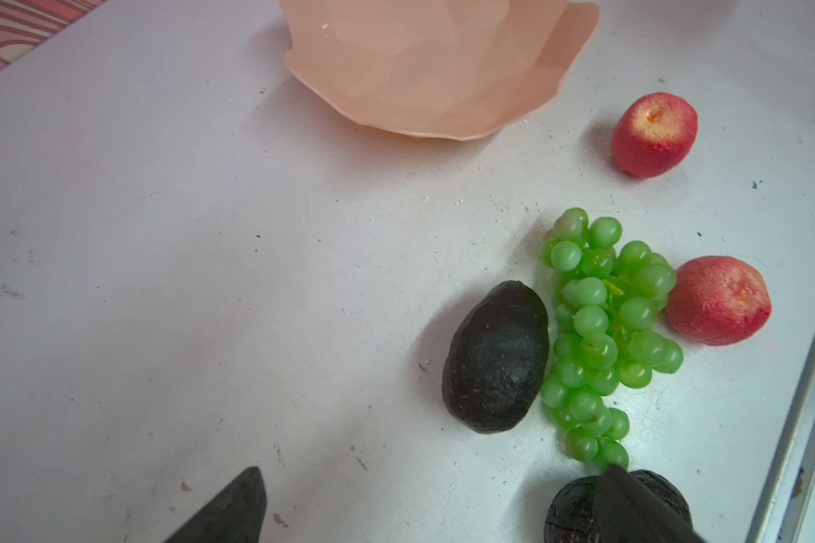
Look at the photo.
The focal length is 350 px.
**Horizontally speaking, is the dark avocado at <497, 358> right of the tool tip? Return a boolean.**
True

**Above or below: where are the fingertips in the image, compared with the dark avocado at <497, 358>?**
In the image, the fingertips are below the dark avocado at <497, 358>.

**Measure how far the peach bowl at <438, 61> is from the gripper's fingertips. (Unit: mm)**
It measures 348 millimeters.

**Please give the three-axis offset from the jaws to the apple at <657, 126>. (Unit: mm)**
You'd move 170 millimeters to the right, 74 millimeters up and 214 millimeters forward.

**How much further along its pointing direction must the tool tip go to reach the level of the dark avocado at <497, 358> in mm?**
93 millimeters along the approach axis.

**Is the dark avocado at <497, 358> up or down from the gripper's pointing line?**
In the end effector's frame, the vertical direction toward the dark avocado at <497, 358> is down.

